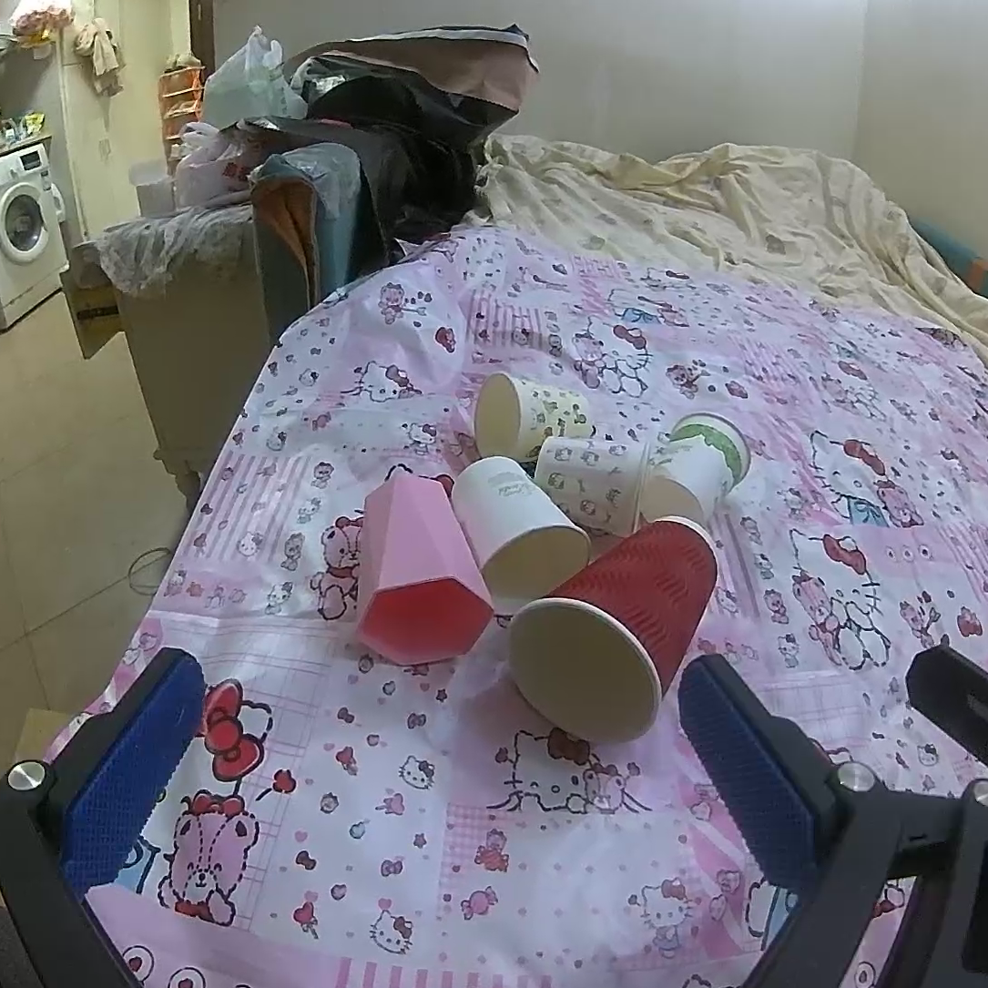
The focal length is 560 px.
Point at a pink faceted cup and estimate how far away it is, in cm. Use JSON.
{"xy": [420, 566], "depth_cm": 26.6}
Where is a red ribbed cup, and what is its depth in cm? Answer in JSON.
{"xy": [628, 622], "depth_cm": 23.5}
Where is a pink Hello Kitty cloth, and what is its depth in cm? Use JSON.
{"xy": [526, 869], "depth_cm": 20.6}
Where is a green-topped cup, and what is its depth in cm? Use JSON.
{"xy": [698, 464], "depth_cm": 37.0}
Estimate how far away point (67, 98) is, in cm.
183.3
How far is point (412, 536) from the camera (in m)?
0.286
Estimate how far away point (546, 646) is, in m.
0.262
